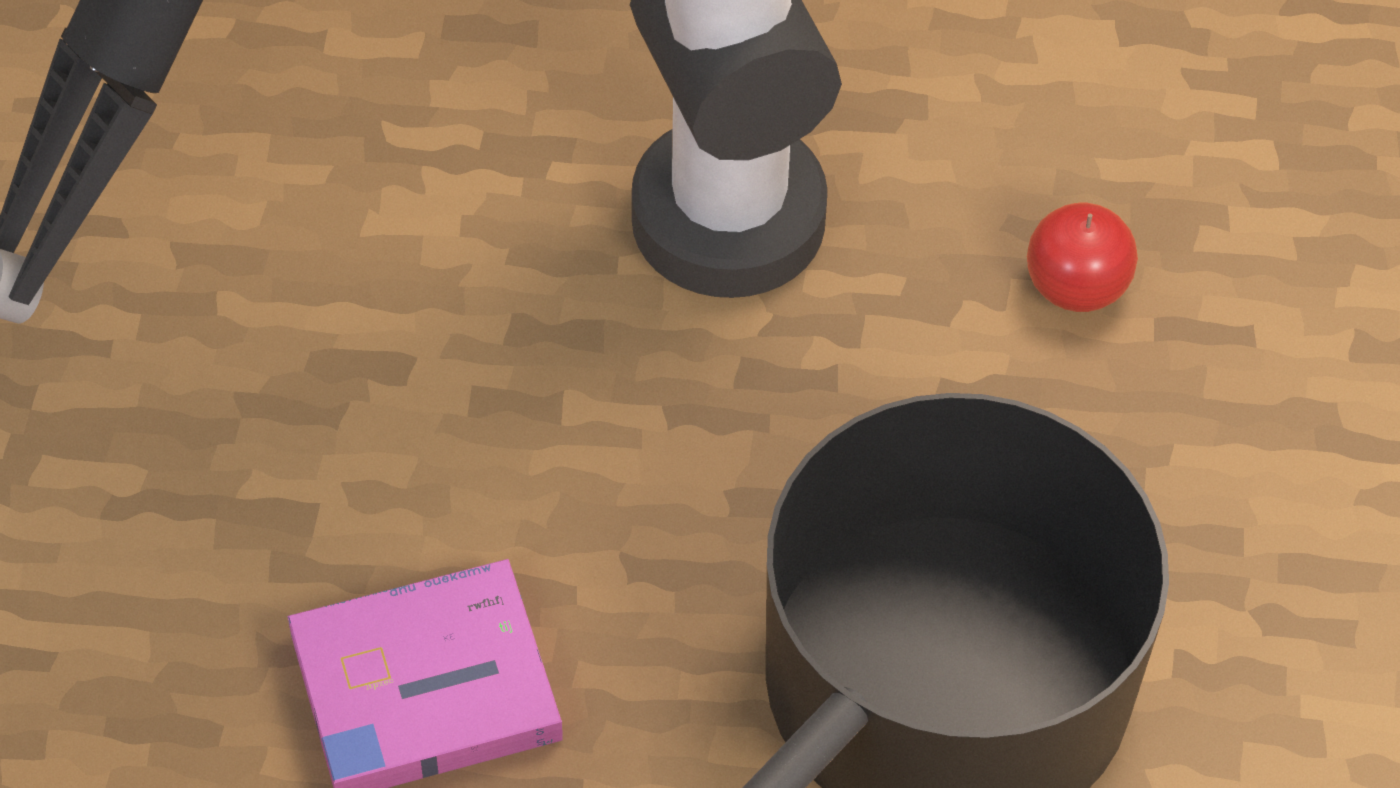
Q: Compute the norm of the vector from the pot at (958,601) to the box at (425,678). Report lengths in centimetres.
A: 29 cm
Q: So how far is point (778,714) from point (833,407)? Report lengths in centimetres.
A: 21 cm
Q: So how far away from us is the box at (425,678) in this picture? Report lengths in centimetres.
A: 162 cm
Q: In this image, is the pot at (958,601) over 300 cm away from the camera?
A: Nope
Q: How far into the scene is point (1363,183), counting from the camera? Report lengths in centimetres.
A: 184 cm
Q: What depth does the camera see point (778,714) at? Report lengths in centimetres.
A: 162 cm
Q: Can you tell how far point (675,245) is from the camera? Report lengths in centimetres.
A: 176 cm
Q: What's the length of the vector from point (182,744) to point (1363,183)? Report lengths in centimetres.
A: 76 cm
